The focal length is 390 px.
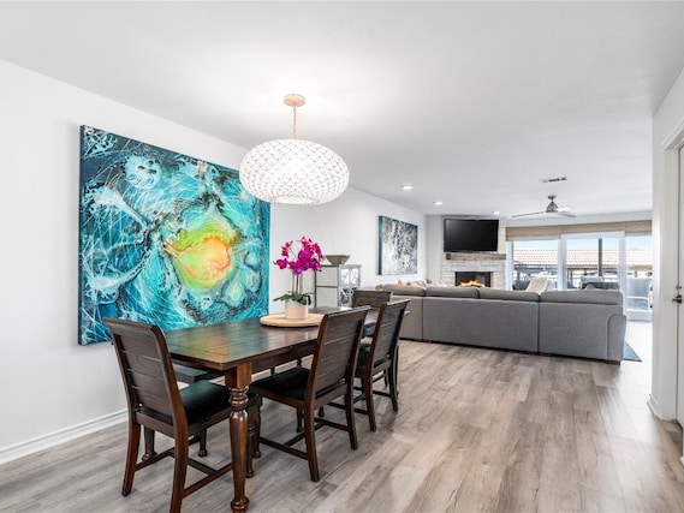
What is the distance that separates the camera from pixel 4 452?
88.5 inches

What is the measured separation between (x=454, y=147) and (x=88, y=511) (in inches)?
149

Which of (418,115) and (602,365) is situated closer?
(418,115)

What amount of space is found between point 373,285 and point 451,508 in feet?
16.0

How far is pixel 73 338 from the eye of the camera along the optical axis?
8.50 feet

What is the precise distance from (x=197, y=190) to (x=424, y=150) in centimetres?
224

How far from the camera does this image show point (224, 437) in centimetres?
254

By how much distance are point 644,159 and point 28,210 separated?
5.55 metres

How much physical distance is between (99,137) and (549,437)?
3.60 metres

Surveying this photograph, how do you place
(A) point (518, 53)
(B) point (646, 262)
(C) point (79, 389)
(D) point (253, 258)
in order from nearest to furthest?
(A) point (518, 53), (C) point (79, 389), (D) point (253, 258), (B) point (646, 262)

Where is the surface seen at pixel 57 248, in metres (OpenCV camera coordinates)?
(-1.82, -0.05, 2.51)

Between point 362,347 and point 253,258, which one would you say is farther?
point 253,258

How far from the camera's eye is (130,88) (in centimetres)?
263

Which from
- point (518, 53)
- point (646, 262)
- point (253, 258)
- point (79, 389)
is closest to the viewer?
point (518, 53)

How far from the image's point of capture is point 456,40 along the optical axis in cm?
200

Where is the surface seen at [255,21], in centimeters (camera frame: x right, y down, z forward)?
(-41, -113, 187)

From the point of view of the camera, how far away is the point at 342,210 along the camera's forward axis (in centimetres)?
564

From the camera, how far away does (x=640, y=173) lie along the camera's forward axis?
4810mm

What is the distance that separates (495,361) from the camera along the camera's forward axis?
14.7 feet

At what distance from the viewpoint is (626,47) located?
6.73ft

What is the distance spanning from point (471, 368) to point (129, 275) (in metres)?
3.39

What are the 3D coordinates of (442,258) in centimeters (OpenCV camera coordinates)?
(242, 6, 929)

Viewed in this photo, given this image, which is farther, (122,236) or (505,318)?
(505,318)
